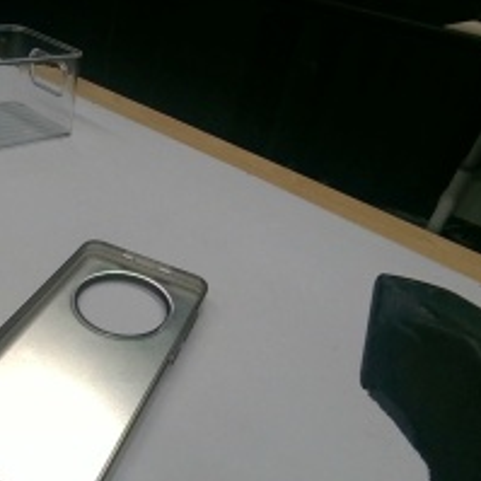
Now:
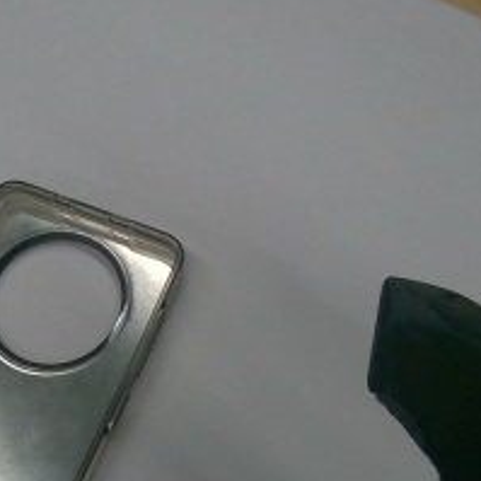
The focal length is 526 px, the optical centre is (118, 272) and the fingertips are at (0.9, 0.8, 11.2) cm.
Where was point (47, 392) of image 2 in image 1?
[120, 348]
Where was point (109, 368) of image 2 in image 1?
[160, 342]
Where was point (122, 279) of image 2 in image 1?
[165, 301]
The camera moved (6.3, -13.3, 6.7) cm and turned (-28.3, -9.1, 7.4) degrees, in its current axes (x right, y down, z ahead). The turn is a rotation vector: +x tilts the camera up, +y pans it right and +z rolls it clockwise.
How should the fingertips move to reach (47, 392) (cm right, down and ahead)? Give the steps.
In image 1: (120, 348)
Lens distortion: small
With the camera's turn undone = (120, 348) rotated by (28.3, 9.1, -7.4) degrees = (201, 72)
Parallax in y = 72 - 392 = -320 px
Pixels from centre = 72 - 272 = -200 px
Depth = (focal length · move down - pixels from centre · move ahead) / parallax = (526 · (-13.3) - (-200) · 6.7) / (-320) = (-6995.8 - (-1340)) / (-320) = -5655.8 / (-320) = 17.7 cm
Right of the camera = (x - centre x) · depth / focal length = (47 - 118) · 17.7 / 526 = -2.4 cm
Down from the camera = (y - centre y) · depth / focal length = (392 - 272) · 17.7 / 526 = 4.0 cm
Offset = (right, down, depth) - fingertips = (-2.4, 4.0, 17.7) - (0.9, 0.8, 11.2) = (-3.3, 3.2, 6.5) cm
If I closed now, would that point be between the fingertips? no
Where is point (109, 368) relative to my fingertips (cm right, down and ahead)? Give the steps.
In image 1: (160, 342)
Lens distortion: small
With the camera's turn undone = (160, 342) rotated by (28.3, 9.1, -7.4) degrees = (244, 59)
Parallax in y = 59 - 368 = -309 px
Pixels from centre = 59 - 272 = -213 px
Depth = (focal length · move down - pixels from centre · move ahead) / parallax = (526 · (-13.3) - (-213) · 6.7) / (-309) = (-6995.8 - (-1427.1)) / (-309) = -5568.7 / (-309) = 18.0 cm
Right of the camera = (x - centre x) · depth / focal length = (109 - 118) · 18.0 / 526 = -0.3 cm
Down from the camera = (y - centre y) · depth / focal length = (368 - 272) · 18.0 / 526 = 3.3 cm
Offset = (right, down, depth) - fingertips = (-0.3, 3.3, 18.0) - (0.9, 0.8, 11.2) = (-1.2, 2.5, 6.8) cm
If I closed now, would that point be between the fingertips? no
